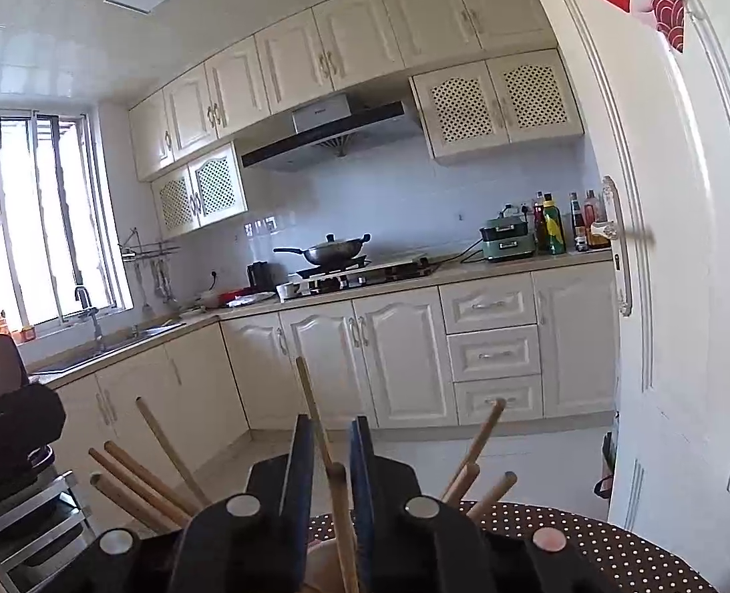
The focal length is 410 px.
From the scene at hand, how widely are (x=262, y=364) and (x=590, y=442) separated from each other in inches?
63.46

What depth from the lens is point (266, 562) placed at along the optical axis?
0.205ft

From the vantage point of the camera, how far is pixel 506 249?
170.8 cm

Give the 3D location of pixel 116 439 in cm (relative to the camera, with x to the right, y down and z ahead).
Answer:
(-98.7, 56.5, 136.7)

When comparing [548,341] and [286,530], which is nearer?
[286,530]

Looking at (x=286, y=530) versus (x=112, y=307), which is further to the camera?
(x=112, y=307)

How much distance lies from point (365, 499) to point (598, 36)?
2.292 ft

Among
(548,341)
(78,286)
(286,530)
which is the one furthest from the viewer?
(78,286)

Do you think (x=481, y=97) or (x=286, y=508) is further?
(x=481, y=97)

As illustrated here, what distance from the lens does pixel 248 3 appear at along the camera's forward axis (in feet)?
5.253

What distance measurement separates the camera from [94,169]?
208.1cm

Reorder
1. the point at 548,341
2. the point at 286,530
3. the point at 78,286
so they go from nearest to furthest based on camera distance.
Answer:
1. the point at 286,530
2. the point at 548,341
3. the point at 78,286

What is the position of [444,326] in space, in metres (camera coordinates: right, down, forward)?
(0.335, 0.122, 1.720)

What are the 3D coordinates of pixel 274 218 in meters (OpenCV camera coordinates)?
(-0.541, -0.474, 2.430)

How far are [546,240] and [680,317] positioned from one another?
4.378 feet

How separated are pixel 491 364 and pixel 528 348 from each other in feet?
0.579

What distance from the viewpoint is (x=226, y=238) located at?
257.9 centimetres

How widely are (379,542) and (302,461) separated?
0.100ft

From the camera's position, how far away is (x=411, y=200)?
214.0cm

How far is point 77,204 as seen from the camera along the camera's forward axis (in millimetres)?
1987

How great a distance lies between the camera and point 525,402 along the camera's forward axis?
166.3 cm

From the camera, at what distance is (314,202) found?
2323mm

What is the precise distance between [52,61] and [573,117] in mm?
2521
